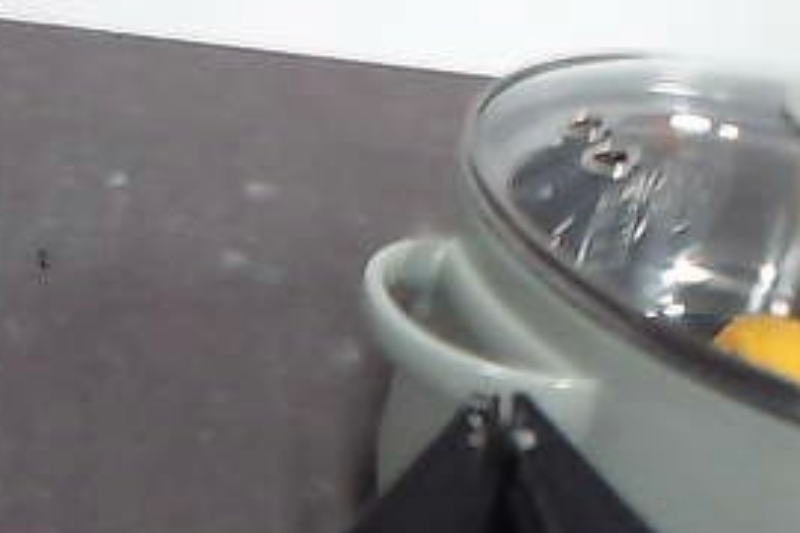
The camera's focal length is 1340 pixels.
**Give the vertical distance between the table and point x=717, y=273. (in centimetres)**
~7.9 centimetres

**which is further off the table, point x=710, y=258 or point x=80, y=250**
point x=710, y=258

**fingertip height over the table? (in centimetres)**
~19.9 centimetres

